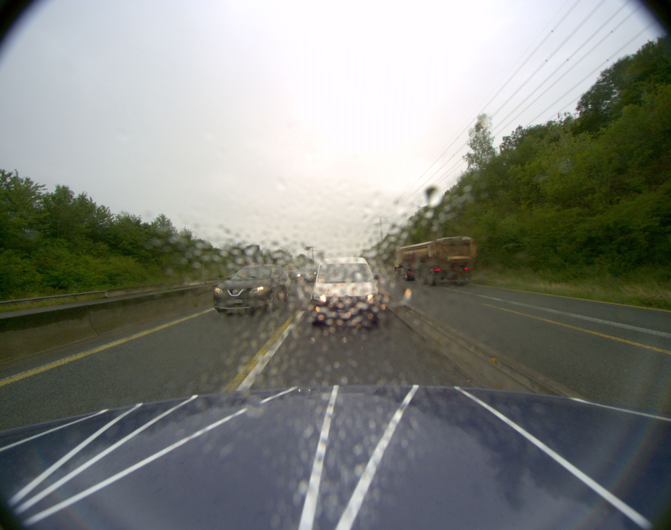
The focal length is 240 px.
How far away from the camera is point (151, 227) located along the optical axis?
40980 mm

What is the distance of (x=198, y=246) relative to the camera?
5276cm

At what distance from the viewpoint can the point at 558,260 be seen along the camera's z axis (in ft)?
43.4

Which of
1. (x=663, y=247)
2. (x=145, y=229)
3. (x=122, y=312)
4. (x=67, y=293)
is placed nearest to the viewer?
(x=122, y=312)

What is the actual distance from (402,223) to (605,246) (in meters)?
69.9

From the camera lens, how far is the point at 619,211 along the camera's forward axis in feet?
35.0

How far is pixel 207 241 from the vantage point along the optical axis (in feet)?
220

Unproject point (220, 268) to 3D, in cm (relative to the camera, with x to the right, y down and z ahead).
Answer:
(-3043, 13, 6152)

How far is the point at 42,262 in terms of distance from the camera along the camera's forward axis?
24.7m

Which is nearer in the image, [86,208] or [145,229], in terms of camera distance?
[86,208]

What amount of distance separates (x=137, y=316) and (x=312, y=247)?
53.7 meters

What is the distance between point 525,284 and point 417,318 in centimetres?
1189

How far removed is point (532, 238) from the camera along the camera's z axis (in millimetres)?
16349

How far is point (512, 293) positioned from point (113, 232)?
49200 millimetres

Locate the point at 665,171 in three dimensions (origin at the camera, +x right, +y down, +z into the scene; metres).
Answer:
(16.67, -4.88, 11.95)

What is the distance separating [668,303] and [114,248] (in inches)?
2100

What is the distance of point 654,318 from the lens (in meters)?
6.11

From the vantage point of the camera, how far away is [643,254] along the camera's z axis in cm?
1011

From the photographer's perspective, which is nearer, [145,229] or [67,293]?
[67,293]

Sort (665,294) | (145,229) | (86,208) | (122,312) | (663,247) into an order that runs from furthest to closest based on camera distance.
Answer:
(145,229) > (86,208) > (663,247) > (665,294) > (122,312)

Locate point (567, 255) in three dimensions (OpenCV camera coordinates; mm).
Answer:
(12553, -668, 12849)

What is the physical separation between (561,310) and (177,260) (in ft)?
178

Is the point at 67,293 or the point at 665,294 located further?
the point at 67,293
